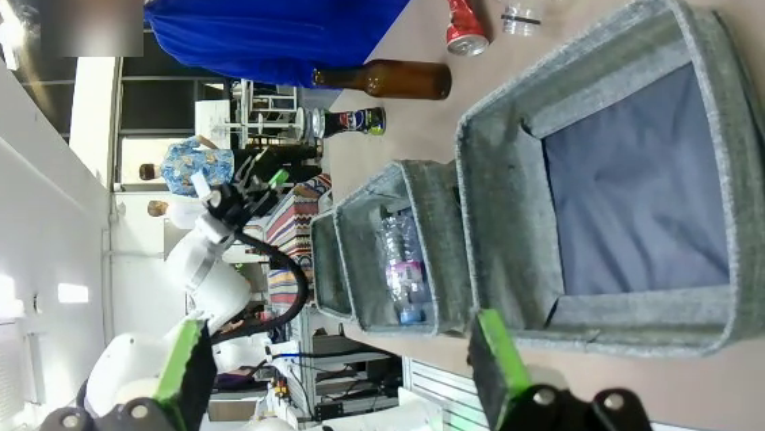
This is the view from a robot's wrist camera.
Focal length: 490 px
Prompt: Would a 3.8 centimetres gap between the fingers be too small for the brown bottle?
Response: Yep.

Prompt: Toward the brown bottle at (383, 79), how far does the crushed red can at (465, 35) need to go in each camera direction: left/right, up/down, forward/back?
Response: Left by 9.0 centimetres, down by 3.7 centimetres, forward by 8.7 centimetres.

